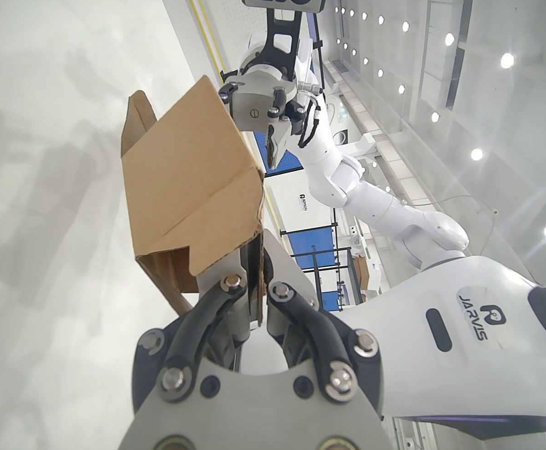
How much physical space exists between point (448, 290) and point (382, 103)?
673.0 cm

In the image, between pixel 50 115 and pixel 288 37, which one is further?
pixel 288 37

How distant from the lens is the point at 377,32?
5077 mm

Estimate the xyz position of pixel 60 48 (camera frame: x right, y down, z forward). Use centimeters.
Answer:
(-21.6, -18.2, 19.3)

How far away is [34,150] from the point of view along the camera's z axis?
164mm

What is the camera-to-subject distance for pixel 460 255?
47.8 cm

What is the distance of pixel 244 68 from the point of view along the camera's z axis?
0.252 metres

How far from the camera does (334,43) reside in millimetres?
6458

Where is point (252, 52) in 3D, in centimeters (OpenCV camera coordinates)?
(-2.3, -19.7, 24.8)

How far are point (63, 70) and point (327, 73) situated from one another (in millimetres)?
7876

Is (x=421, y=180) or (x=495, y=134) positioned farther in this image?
(x=421, y=180)

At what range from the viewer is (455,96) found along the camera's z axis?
3.833m

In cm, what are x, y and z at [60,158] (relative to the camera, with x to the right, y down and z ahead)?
(-20.0, -6.3, 18.7)

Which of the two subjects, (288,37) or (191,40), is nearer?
(288,37)

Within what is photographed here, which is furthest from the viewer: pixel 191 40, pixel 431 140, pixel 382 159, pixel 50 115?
pixel 382 159

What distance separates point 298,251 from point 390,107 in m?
4.540

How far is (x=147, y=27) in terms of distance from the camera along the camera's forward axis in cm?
34.8

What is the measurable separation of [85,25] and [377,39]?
7.029 meters

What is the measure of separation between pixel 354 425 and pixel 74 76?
1.146ft

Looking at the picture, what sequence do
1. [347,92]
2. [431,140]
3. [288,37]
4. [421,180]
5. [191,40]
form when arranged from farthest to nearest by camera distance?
1. [347,92]
2. [421,180]
3. [431,140]
4. [191,40]
5. [288,37]

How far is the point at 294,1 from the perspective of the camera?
16.4 centimetres

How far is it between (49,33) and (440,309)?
0.631 meters

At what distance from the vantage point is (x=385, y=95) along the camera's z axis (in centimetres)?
560.5
